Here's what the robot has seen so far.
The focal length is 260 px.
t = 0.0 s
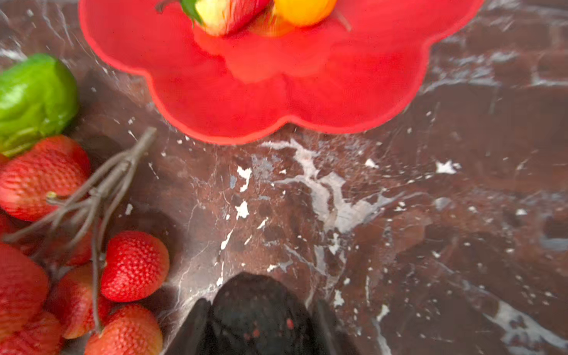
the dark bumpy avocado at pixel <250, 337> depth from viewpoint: 8.3 cm.
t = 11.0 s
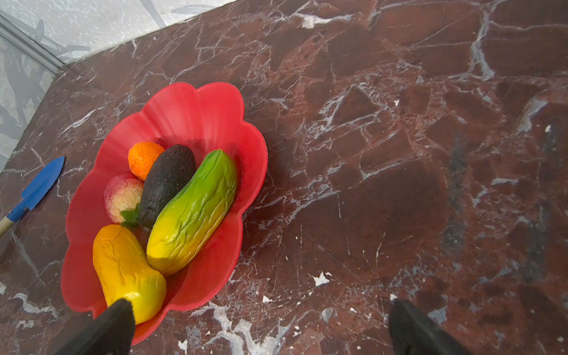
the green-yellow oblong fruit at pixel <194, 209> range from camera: 23.4 cm.
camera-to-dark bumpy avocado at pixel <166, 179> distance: 25.8 cm.
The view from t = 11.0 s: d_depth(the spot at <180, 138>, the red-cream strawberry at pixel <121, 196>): 5.9 cm.
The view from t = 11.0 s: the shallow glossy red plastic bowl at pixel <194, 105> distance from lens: 30.1 cm.
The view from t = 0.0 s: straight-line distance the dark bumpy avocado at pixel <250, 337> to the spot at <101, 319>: 11.7 cm.
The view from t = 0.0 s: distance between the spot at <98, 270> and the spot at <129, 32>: 14.3 cm.
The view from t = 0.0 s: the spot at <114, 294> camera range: 14.3 cm.
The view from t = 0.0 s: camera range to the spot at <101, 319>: 14.5 cm.
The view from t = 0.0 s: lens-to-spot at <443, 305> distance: 18.0 cm.
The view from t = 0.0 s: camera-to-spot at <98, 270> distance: 14.4 cm.
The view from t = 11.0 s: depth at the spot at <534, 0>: 24.8 cm.
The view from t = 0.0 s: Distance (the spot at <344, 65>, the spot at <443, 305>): 16.2 cm.
